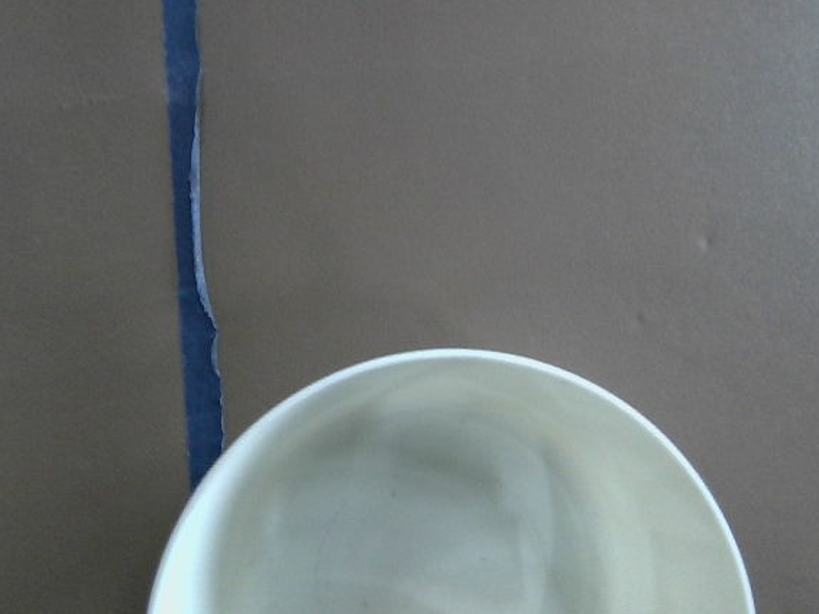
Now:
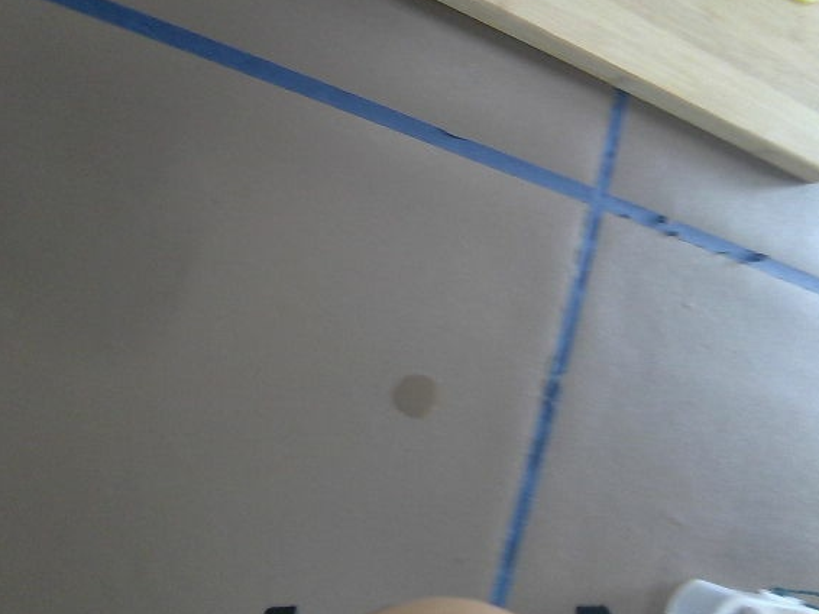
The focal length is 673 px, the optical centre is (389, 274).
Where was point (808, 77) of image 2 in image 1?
out of view
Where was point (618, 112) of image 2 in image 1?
out of view
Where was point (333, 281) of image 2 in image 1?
out of view
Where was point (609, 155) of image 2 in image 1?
out of view
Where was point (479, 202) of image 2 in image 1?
out of view
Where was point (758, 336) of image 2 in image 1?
out of view
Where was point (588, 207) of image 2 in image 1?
out of view
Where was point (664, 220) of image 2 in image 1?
out of view
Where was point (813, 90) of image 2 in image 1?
out of view
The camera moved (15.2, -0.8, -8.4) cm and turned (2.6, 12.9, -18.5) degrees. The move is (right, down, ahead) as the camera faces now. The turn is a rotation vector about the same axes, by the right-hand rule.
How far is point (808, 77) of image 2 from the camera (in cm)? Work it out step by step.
Match in image 1: out of view, so can't triangulate
Estimated depth ≈ 39.3 cm
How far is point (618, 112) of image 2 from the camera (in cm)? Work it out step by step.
Match in image 1: out of view, so can't triangulate
Estimated depth ≈ 37.0 cm
